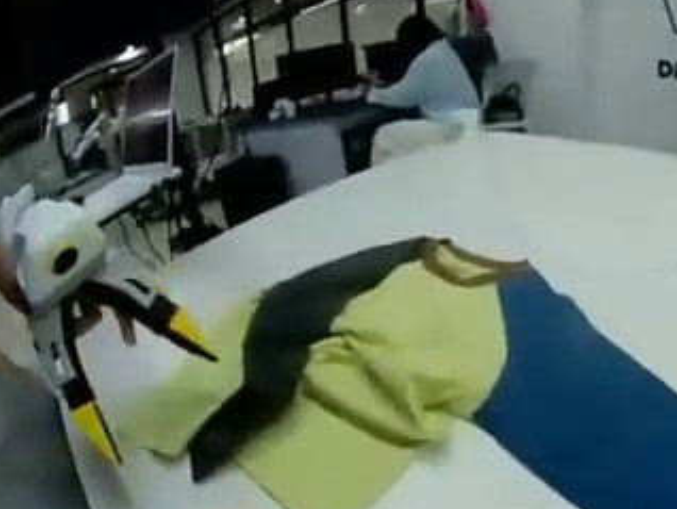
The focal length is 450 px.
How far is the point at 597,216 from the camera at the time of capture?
0.559m

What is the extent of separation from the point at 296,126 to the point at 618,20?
1964 millimetres

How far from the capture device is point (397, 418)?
0.960 feet

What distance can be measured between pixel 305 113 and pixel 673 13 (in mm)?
2263

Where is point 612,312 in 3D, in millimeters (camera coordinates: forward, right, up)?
(358, 250, -48)

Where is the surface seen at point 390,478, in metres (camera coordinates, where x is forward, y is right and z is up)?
(0.262, 0.028, -0.141)

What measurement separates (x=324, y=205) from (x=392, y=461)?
1.968 ft

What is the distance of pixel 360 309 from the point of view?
0.440 m

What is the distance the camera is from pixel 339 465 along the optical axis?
283 mm

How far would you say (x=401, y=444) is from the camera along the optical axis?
0.283 meters

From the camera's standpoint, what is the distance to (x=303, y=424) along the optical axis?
0.328 meters

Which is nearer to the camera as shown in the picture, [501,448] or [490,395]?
[501,448]

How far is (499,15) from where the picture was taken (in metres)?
2.376

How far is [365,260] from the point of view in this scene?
525mm

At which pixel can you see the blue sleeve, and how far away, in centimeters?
(675, 441), 21.1 centimeters

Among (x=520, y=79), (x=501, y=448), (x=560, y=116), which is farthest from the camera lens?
(x=560, y=116)

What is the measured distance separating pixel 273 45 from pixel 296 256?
541.3cm

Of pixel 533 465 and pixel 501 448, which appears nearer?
pixel 533 465
